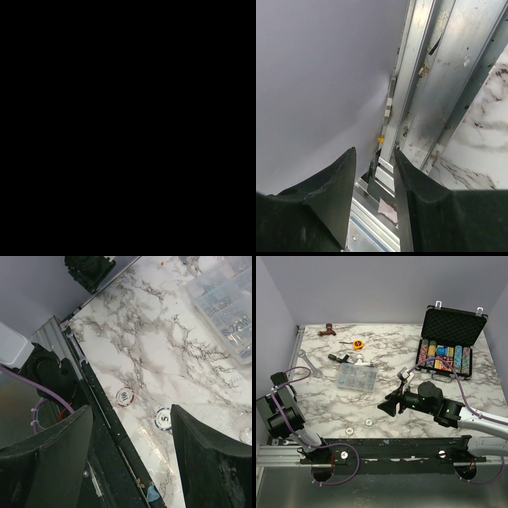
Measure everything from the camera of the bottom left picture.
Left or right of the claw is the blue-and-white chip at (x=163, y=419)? Right
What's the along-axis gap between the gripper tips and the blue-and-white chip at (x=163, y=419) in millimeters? 100 millimeters
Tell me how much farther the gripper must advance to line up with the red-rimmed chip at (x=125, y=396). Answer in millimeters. 164 millimeters
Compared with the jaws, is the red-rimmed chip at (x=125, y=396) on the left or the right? Left
